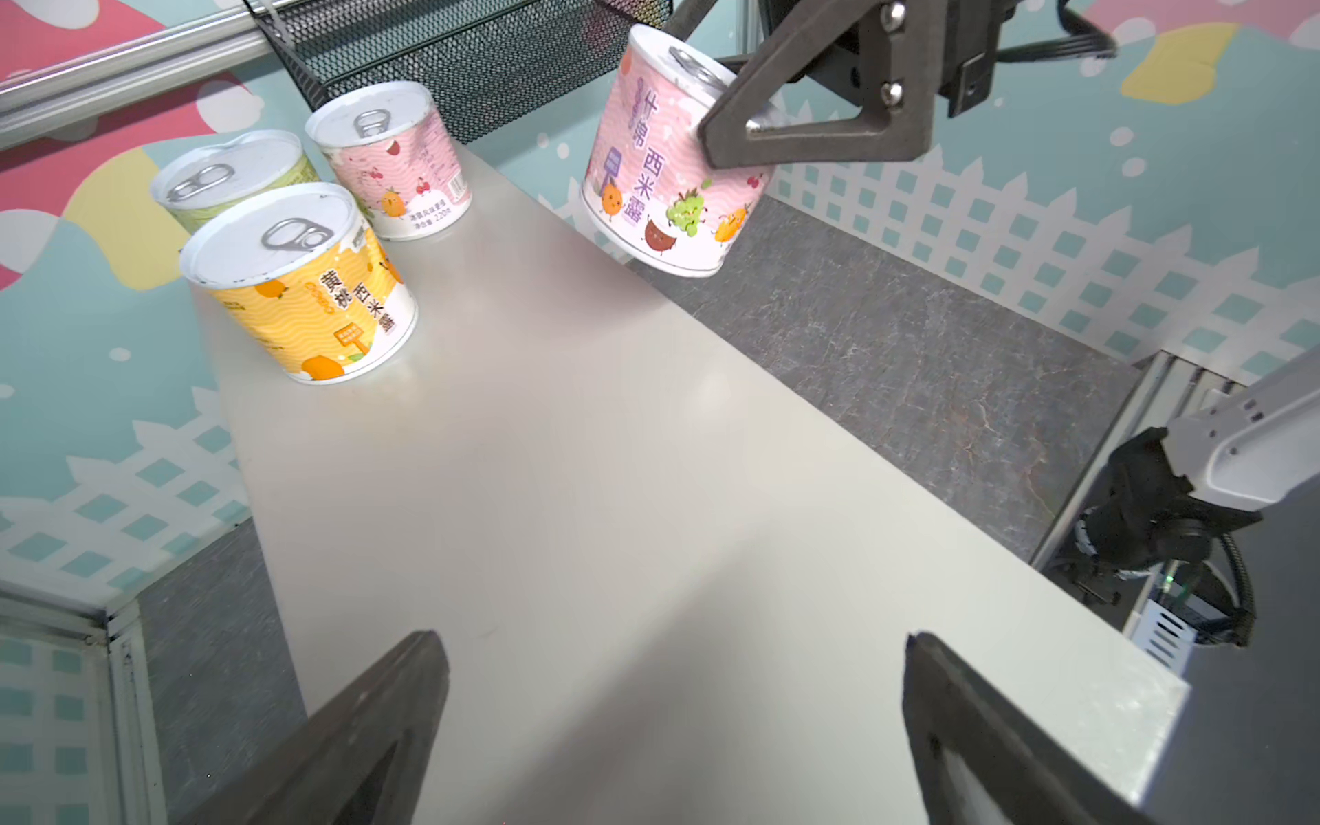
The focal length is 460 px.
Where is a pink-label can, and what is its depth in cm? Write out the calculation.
Position in the image: (671, 207)
Edge pixels: (598, 129), (767, 185)
Size in pixels = √((767 − 598)² + (185 − 129)²) = 178 px
Physical size ≈ 7.1 cm
Depth = focal length × physical size / size in pixels = 460 × 7.1 / 178 = 18.3 cm
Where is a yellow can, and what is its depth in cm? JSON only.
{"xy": [286, 259], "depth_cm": 20.3}
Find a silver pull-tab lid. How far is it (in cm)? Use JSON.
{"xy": [217, 173], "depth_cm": 25.5}
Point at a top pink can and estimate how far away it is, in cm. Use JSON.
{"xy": [378, 130], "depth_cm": 27.0}
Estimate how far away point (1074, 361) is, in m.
0.627
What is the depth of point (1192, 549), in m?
0.392
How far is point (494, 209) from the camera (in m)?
0.321
